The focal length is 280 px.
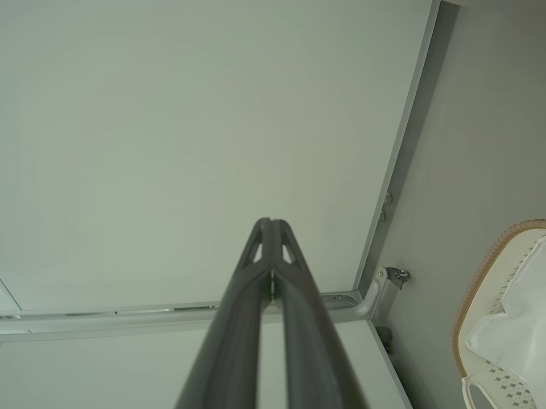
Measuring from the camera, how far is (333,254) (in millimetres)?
922

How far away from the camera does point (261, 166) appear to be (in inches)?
28.62

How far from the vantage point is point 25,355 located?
0.705 meters

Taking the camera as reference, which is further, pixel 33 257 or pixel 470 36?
pixel 33 257

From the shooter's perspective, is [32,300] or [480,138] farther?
[32,300]

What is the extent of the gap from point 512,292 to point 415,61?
1.644 feet

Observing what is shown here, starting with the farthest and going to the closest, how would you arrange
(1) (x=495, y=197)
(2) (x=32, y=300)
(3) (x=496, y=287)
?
1. (2) (x=32, y=300)
2. (1) (x=495, y=197)
3. (3) (x=496, y=287)

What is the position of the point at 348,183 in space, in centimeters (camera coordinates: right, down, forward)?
(20.9, -5.8, 78.1)

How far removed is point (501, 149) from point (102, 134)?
83.6 cm

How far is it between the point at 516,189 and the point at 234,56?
0.596 meters

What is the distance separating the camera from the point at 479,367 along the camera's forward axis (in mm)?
433

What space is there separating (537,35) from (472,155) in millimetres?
229

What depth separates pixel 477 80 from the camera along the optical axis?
0.578m

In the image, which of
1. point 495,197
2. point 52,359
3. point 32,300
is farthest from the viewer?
point 32,300

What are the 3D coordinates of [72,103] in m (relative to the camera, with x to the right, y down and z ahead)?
(-0.440, -0.222, 0.584)

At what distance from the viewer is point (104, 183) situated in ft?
2.256

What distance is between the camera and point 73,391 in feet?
2.141

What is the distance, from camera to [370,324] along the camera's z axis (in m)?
0.888

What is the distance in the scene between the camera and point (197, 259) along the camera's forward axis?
33.87 inches

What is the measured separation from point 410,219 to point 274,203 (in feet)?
1.292

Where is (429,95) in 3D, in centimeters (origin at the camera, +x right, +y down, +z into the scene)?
(40.0, -27.9, 71.8)

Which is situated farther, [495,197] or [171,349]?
[171,349]

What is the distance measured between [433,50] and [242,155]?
49.2 cm
